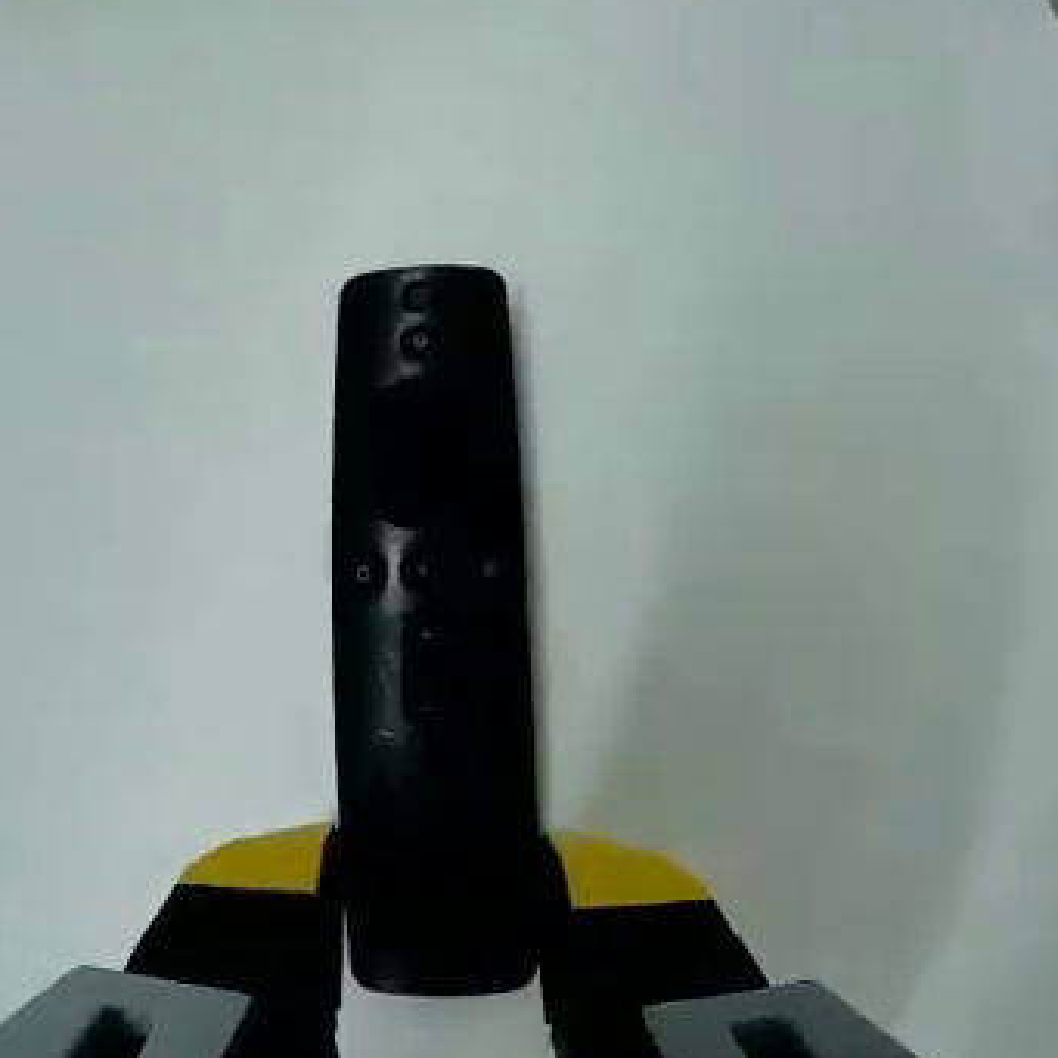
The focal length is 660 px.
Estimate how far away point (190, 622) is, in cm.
13.7
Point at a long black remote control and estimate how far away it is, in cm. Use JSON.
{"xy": [442, 857], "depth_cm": 10.5}
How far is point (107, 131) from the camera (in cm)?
17.7
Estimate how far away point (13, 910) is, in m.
0.12
